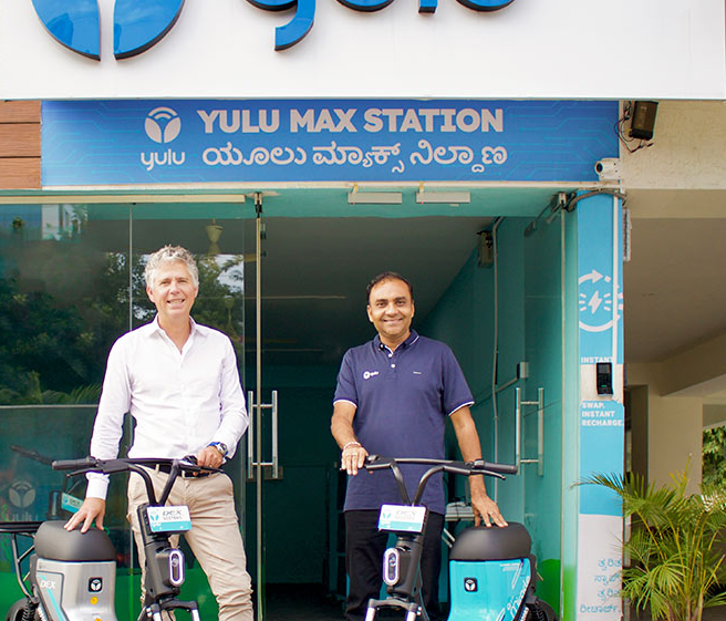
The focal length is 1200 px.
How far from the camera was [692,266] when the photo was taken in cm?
1018

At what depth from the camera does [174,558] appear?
14.6 feet

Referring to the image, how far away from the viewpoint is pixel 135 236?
6124mm

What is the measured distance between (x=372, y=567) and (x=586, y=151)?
243 cm

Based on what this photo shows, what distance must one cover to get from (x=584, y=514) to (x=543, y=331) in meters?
1.11

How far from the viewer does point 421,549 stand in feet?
14.7

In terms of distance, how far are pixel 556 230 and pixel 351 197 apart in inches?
43.4

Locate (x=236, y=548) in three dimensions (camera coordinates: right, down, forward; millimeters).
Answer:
(-515, 967, 4873)

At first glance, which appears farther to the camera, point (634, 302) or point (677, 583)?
point (634, 302)

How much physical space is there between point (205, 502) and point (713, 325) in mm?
9701

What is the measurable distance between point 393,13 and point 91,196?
179cm

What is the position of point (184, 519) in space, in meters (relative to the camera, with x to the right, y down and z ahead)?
(-0.67, 0.78, 4.48)

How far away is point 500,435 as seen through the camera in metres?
7.74

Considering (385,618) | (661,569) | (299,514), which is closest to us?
(385,618)

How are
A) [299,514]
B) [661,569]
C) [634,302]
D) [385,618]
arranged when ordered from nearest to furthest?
1. [385,618]
2. [661,569]
3. [634,302]
4. [299,514]

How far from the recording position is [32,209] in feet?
20.0

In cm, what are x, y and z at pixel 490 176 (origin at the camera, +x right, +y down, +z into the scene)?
(64, -67, 605)

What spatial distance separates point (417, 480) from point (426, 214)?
185cm

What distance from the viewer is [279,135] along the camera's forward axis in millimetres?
5995

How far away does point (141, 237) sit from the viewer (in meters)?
6.13

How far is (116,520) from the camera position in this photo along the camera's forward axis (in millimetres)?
5954

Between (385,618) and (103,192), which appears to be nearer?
(385,618)

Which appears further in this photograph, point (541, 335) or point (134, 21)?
point (541, 335)
